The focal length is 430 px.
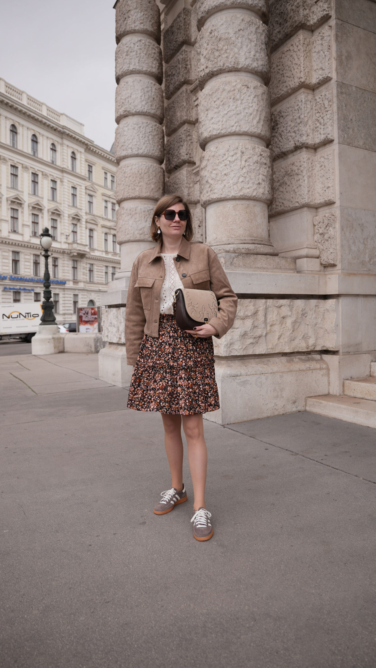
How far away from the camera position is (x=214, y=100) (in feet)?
16.5

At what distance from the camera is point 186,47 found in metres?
6.89

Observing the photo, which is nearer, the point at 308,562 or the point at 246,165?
the point at 308,562

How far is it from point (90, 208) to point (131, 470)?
5081cm

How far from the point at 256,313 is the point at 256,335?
238 millimetres

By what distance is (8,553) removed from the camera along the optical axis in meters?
2.12

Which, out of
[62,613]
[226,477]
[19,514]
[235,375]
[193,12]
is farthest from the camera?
[193,12]

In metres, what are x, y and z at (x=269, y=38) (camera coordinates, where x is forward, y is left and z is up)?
(5.59, -1.05, 3.78)

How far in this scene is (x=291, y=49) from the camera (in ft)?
17.4

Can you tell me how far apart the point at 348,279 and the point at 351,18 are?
3.06 m

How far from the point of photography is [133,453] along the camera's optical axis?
141 inches

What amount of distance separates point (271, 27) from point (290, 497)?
5750mm

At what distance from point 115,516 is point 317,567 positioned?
1137mm

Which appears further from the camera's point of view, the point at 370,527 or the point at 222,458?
the point at 222,458

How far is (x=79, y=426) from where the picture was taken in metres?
4.47

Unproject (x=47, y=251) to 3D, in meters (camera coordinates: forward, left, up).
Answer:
(16.83, 5.45, 3.19)

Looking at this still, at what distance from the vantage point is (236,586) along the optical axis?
1.87 m

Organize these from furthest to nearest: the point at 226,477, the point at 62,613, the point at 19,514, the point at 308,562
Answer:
1. the point at 226,477
2. the point at 19,514
3. the point at 308,562
4. the point at 62,613

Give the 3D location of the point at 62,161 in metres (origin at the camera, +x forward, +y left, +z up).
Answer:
(46.26, 13.35, 18.32)

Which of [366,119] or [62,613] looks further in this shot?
[366,119]

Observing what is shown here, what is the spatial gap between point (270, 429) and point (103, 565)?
2.53 meters

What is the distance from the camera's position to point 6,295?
40.1 metres

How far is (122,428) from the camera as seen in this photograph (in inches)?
172
